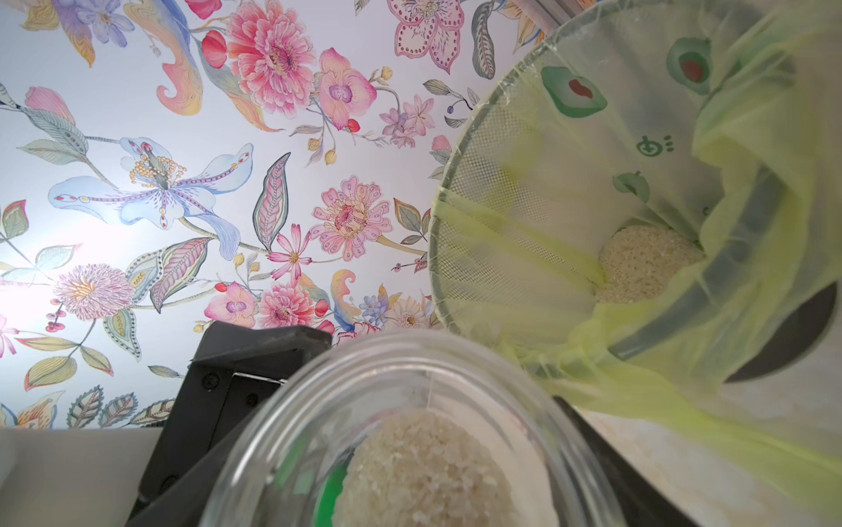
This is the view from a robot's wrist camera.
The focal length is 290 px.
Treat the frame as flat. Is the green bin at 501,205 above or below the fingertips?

above

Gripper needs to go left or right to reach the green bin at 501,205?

right

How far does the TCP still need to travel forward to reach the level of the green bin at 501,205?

232 mm

